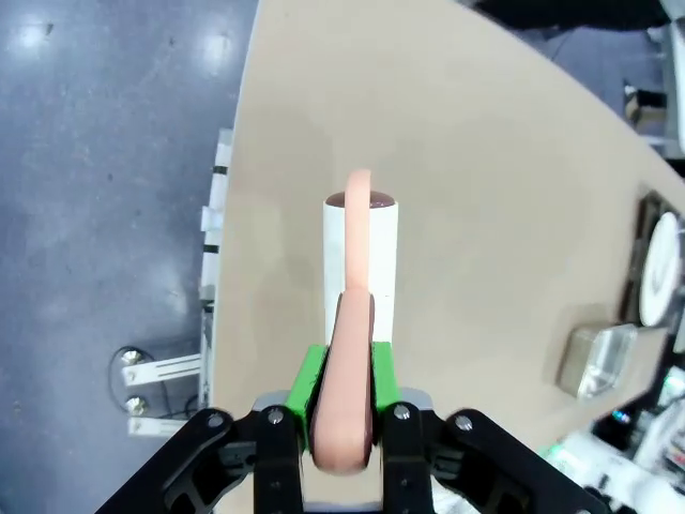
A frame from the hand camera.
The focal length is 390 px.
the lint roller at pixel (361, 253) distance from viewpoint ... 18 cm
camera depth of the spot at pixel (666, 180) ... 67 cm
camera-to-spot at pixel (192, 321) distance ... 107 cm
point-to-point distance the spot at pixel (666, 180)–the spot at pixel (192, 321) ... 132 cm
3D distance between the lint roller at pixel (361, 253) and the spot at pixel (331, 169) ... 15 cm
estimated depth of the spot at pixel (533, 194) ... 44 cm
